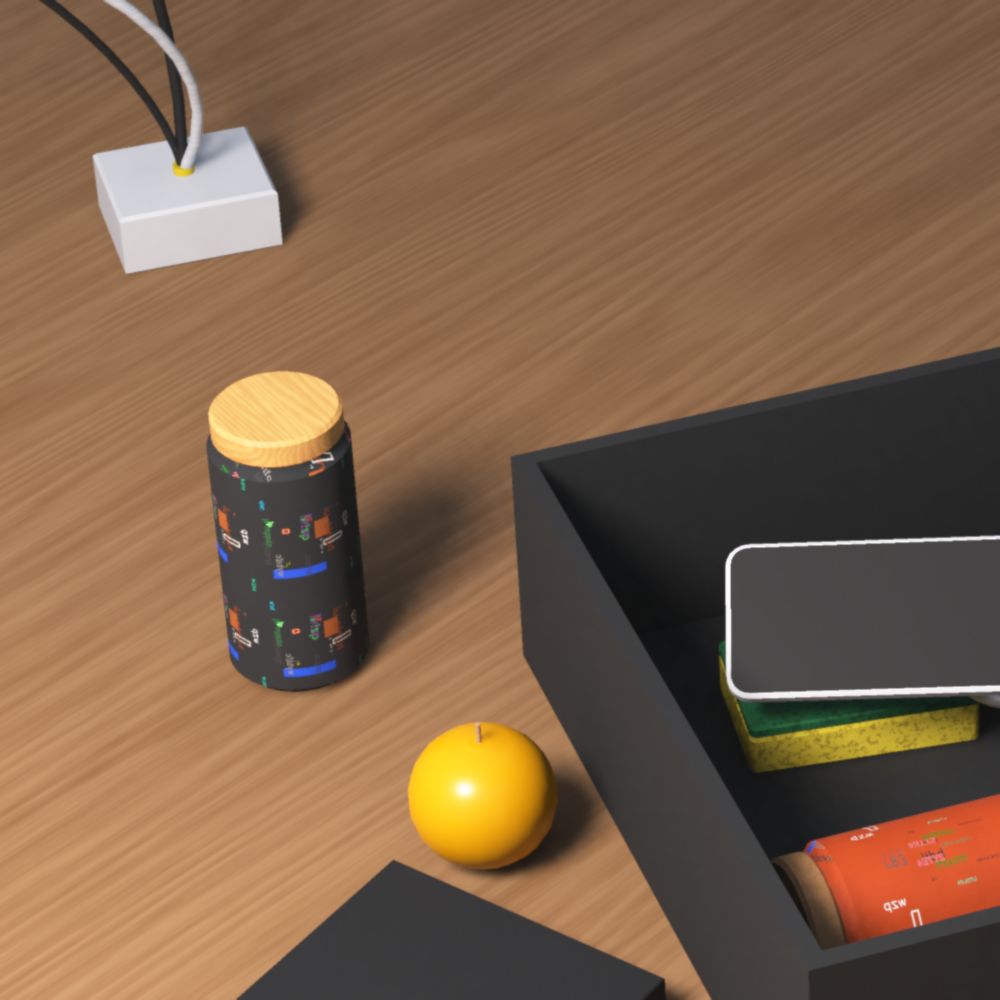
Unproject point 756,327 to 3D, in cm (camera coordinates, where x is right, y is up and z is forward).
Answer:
(14.1, 9.5, 240.0)

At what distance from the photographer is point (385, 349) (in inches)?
94.56

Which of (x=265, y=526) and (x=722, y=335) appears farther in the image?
(x=722, y=335)

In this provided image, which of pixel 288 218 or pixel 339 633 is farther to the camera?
pixel 288 218

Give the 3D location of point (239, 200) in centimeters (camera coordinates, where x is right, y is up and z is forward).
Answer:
(-14.8, 17.0, 247.1)

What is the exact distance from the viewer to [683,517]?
7.014ft

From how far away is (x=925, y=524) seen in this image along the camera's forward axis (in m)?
2.188

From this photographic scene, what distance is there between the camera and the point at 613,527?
212.8cm

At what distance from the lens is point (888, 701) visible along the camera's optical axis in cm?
207.0

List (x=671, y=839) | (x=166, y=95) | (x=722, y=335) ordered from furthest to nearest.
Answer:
(x=166, y=95), (x=722, y=335), (x=671, y=839)

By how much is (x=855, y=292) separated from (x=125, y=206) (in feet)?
1.363

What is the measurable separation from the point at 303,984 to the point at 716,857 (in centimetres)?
19.8

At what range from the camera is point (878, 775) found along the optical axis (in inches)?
81.45

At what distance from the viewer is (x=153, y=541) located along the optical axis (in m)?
2.264

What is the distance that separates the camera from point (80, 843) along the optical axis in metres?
2.064

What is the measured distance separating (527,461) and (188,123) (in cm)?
59.9

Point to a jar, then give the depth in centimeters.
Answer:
(287,531), 208.9 centimeters

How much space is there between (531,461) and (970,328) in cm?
38.9
